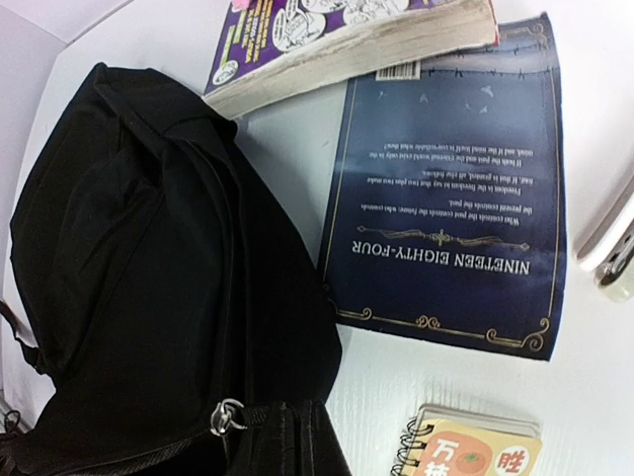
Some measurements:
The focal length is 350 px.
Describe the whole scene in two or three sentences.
A black fabric bag with a zipper lies on the left side of a white surface, next to a dark blue cover that reads "Nineteen Eighty-Four" and appears upside down. A thick paperback with a purple cover and cartoon drawings rests over the top edge of the blue cover. A small spiral-bound notepad with an orange fruit picture and Chinese characters sits at the bottom, and part of a white object shows at the right edge.
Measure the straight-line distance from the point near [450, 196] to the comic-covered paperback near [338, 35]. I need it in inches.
approx. 5 inches
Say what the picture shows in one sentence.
The picture shows a black bag, a thick purple paperback, a dark blue "Nineteen Eighty-Four" cover and a small spiral notepad on a white surface.
